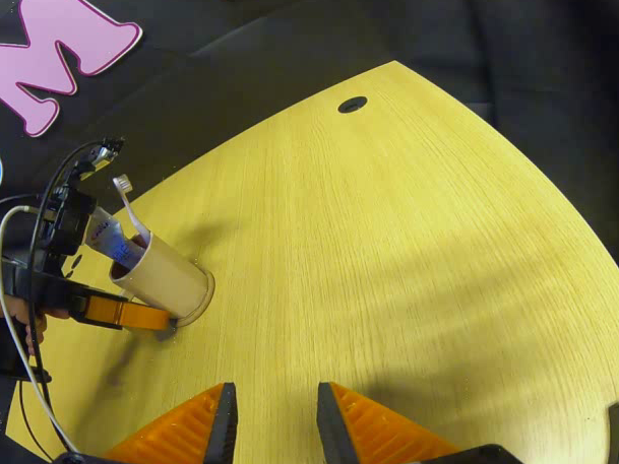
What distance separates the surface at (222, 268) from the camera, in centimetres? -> ~38.6 centimetres
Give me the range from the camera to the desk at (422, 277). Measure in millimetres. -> ~245 millimetres
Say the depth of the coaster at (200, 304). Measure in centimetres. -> ~35.2 centimetres
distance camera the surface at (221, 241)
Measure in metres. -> ~0.429 metres
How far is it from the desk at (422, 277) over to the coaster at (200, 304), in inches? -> ~9.7 inches
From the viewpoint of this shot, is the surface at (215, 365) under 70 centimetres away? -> yes
